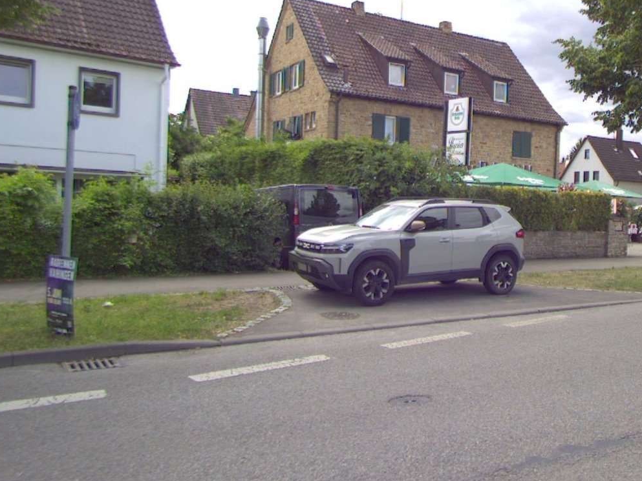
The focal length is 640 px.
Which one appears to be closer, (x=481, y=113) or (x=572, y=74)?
(x=572, y=74)

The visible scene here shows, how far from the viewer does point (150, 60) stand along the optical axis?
23.1 metres

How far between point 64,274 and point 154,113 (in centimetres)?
1703

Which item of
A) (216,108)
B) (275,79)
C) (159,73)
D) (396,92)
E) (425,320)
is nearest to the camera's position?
(425,320)

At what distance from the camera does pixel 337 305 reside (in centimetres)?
958

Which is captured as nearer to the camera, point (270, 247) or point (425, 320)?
point (425, 320)

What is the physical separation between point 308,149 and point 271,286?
7.88 m

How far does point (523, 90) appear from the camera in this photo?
36.4 meters

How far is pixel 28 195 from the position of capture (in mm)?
12183

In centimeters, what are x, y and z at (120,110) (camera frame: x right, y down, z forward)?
(-669, -428, 2287)

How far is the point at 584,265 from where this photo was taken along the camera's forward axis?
14.6m

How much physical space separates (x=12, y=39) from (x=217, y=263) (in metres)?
12.3

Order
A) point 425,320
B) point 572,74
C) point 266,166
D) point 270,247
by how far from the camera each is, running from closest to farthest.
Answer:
point 425,320
point 270,247
point 572,74
point 266,166

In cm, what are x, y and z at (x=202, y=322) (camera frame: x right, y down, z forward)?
(-142, 96, 818)

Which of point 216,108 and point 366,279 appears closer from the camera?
point 366,279

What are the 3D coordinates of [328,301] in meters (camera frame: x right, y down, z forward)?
(0.14, 0.91, 9.93)

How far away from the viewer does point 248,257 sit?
13.9 meters

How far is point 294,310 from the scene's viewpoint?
9094 mm

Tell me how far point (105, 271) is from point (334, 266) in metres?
5.09

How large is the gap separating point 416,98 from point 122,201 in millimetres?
21079

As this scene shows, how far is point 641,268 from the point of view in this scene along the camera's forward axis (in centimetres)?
1396

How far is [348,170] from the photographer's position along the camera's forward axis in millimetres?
16614

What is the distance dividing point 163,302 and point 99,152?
559 inches
